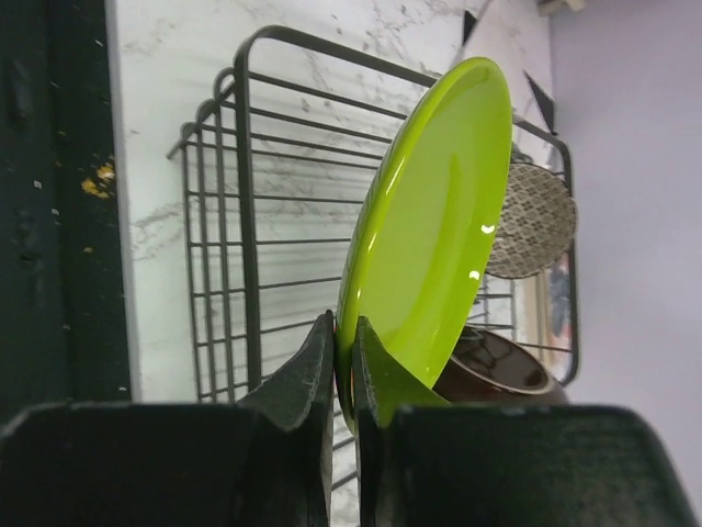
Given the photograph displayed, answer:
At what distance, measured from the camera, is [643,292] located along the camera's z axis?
0.663 metres

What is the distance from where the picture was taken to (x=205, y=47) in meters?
0.285

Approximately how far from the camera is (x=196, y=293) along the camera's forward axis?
27.9 cm

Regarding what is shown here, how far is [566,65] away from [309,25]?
22.40 inches

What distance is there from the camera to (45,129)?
0.722 ft

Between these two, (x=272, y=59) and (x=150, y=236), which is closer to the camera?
(x=150, y=236)

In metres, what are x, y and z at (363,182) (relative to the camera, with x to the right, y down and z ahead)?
(0.013, -0.075, 0.393)

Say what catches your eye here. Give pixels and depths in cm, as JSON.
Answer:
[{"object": "lime green plate", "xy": [433, 220], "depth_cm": 20.7}]

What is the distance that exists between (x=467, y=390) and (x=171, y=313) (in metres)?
0.220

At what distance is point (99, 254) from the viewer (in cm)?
23.9

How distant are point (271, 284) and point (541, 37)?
2.189 ft

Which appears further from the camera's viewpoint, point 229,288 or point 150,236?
point 229,288

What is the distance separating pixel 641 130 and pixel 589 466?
2.592 ft

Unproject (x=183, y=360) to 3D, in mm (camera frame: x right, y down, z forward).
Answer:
(-105, 61, 271)

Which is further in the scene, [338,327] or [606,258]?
[606,258]

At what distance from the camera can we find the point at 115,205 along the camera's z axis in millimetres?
246

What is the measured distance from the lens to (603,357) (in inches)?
27.87

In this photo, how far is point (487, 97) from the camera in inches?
6.98
